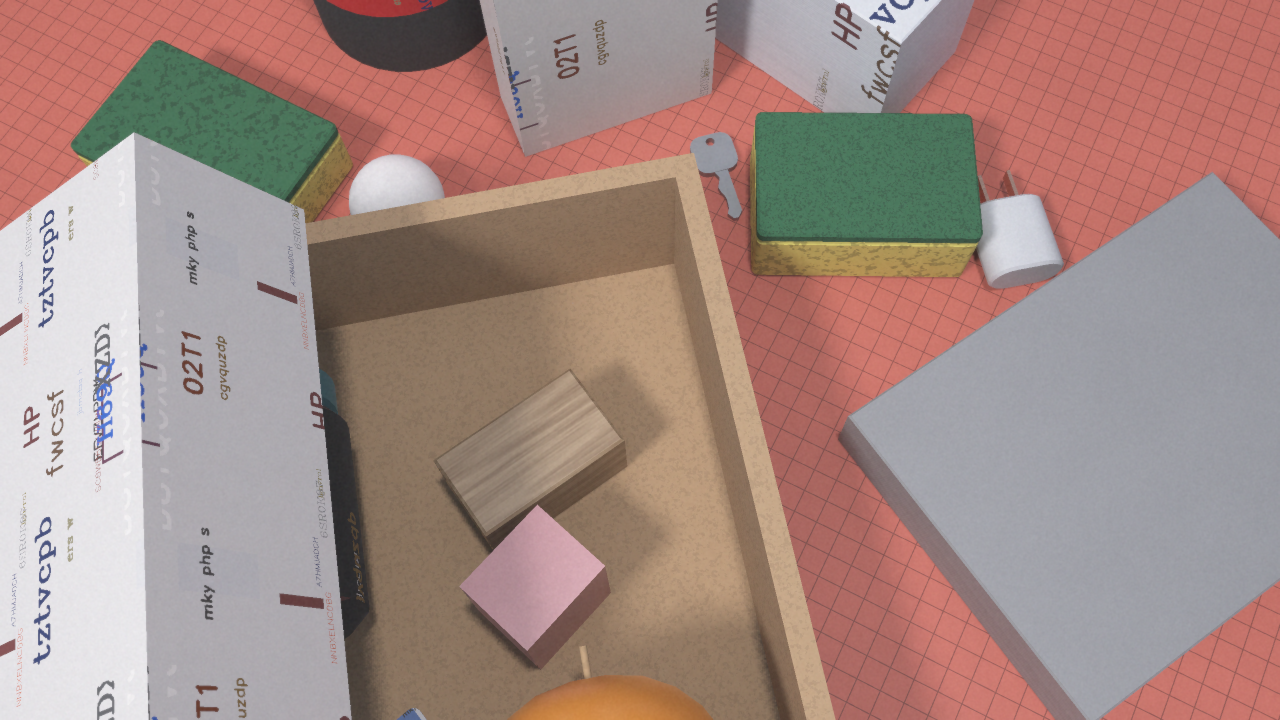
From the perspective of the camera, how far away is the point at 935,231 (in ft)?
1.56

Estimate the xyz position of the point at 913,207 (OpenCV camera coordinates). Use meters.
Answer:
(0.109, -0.061, 0.480)

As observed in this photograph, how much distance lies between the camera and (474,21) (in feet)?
1.78

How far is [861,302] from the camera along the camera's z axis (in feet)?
1.66

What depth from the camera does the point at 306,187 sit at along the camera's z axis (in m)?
0.51

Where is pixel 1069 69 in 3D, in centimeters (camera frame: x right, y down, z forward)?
(19.6, -13.2, 54.7)

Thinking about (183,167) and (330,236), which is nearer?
(183,167)

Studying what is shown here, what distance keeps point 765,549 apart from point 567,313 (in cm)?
15.5

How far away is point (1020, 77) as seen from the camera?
0.55 metres

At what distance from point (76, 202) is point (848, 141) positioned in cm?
29.2

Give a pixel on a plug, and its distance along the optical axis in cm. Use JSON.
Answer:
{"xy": [1016, 239], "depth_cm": 49.4}

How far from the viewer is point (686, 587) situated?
0.46 metres

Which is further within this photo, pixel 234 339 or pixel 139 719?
pixel 234 339

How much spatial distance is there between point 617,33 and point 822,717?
10.71 inches

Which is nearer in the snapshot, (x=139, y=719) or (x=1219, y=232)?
(x=139, y=719)

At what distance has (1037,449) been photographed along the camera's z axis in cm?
44.9

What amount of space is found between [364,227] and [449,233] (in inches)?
1.23

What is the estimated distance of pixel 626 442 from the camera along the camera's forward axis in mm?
482
